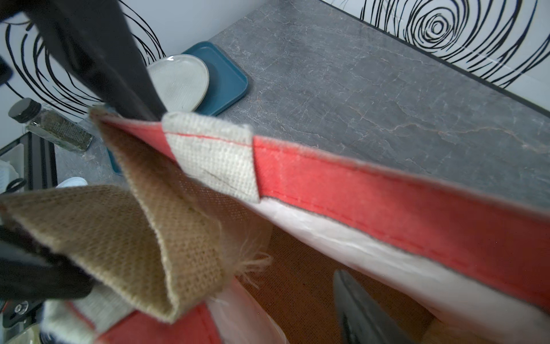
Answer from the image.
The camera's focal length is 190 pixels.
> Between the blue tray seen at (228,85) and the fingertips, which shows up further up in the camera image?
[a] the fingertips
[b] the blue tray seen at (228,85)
[b]
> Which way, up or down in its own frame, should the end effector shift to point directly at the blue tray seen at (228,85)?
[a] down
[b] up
[b]
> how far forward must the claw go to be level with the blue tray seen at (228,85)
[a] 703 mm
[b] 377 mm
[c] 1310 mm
[b]
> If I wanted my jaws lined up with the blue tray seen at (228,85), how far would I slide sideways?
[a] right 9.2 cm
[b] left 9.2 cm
[b]
